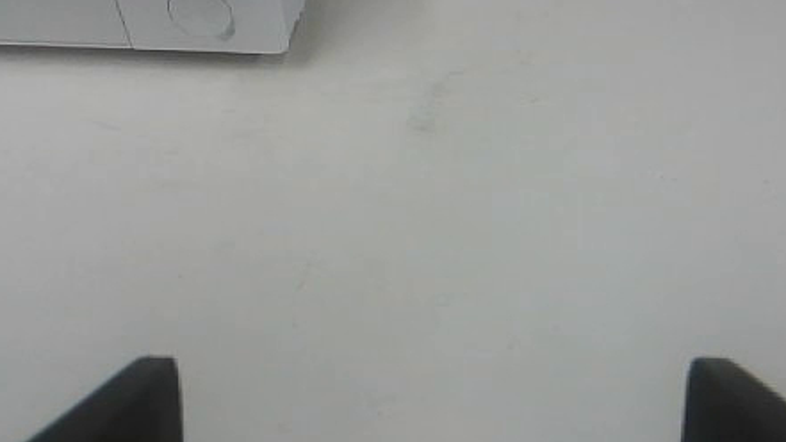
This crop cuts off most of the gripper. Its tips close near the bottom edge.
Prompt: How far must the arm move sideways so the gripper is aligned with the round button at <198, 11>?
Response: Best guess: 12.6 cm to the left.

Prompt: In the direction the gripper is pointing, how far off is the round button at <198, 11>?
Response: Approx. 41.2 cm.

